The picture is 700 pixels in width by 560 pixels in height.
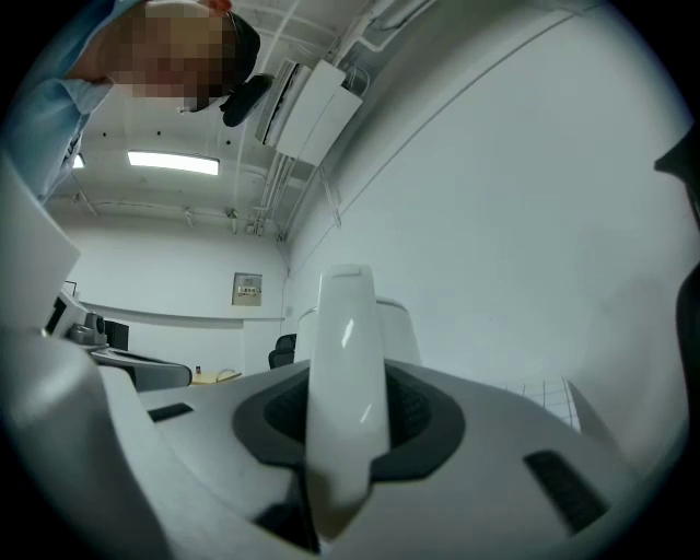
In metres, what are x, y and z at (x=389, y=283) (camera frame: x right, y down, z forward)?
(0.235, 0.028, 0.989)

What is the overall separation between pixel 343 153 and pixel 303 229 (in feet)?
3.470

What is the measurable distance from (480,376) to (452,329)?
24.8cm

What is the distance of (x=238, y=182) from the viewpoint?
162.4 cm

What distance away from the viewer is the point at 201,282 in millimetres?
1793

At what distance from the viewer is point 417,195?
2.842 feet

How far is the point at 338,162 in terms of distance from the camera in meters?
1.598

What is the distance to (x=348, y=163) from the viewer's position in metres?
1.439

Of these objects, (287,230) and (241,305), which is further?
(287,230)

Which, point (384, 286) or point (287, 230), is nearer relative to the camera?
point (384, 286)

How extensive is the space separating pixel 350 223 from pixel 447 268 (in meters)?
0.874

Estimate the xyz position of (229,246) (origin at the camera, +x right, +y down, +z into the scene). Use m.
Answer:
(-1.852, -0.495, 2.140)

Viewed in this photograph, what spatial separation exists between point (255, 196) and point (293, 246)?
88.1 centimetres

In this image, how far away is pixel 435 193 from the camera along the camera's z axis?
2.548 ft

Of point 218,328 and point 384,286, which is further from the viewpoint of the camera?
point 218,328

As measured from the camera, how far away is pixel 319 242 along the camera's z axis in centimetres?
171.2

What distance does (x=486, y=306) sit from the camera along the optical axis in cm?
58.0

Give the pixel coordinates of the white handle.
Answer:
(348, 351)
